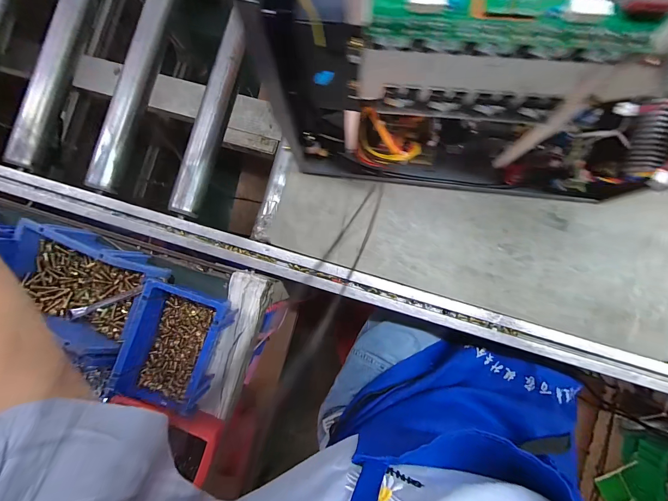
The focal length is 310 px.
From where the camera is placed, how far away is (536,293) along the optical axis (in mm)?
448

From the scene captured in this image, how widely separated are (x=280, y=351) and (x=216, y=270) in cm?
42.0

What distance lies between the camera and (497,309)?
449mm

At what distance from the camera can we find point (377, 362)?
53.5cm

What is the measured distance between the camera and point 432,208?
0.468 metres

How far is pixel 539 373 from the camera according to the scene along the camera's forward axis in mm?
503

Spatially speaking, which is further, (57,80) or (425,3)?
(57,80)

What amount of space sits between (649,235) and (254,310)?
579 mm

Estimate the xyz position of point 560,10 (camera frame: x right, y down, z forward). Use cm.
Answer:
(16.2, -17.2, 22.1)

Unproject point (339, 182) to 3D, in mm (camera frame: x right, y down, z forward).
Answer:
(9, -106, 481)

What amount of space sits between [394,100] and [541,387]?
0.495 metres

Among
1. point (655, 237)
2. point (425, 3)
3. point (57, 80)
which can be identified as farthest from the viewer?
point (57, 80)

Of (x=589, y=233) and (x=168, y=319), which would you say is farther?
(x=589, y=233)

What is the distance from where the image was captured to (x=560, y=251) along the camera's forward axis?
45.7 cm

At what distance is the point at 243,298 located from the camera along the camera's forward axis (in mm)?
441

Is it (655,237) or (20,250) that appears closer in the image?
(20,250)

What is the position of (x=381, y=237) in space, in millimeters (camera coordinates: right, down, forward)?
(70, -19, 460)

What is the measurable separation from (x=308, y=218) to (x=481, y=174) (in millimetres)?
267

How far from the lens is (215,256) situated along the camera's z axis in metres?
0.479

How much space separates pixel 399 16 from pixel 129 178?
3.718 ft

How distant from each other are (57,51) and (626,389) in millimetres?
1392

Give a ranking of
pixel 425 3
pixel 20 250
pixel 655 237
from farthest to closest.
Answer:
pixel 655 237 → pixel 20 250 → pixel 425 3

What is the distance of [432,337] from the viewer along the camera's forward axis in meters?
0.548
